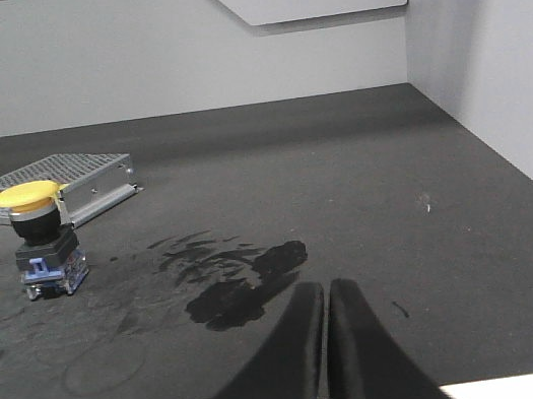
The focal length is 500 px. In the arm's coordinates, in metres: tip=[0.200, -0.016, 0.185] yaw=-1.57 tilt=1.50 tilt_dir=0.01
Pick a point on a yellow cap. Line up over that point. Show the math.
Yellow cap: pixel (25, 198)
Going straight down, the gripper lands: below the picture
Offset right in the picture ≈ -0.201 m
Offset up in the picture ≈ 0.205 m
Picture right, in the arm's axes = (cos(yaw), sin(yaw)) = (cos(-1.57), sin(-1.57)) = (0.001, -1.000)
Picture up, in the arm's axes = (-sin(yaw), cos(yaw)) = (1.000, 0.001)
Move = offset right × picture right + offset up × picture up = -0.201 × (0.001, -1.000) + 0.205 × (1.000, 0.001) = (0.205, 0.201) m
Goal = tip + move = (0.200, -0.016) + (0.205, 0.201) = (0.405, 0.185) m
Length of the move = √(0.205² + 0.201²) = 0.287 m
Lined up before the move (within 0.02 m)? 0.287 ≥ 0.02, so no
